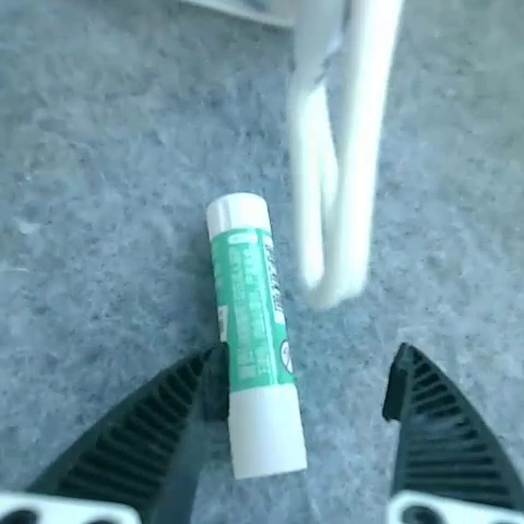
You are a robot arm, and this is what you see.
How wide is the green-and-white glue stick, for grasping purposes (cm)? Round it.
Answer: approximately 2cm
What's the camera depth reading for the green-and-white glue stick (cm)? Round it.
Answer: approximately 14cm
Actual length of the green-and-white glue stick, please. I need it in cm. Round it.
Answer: approximately 8cm
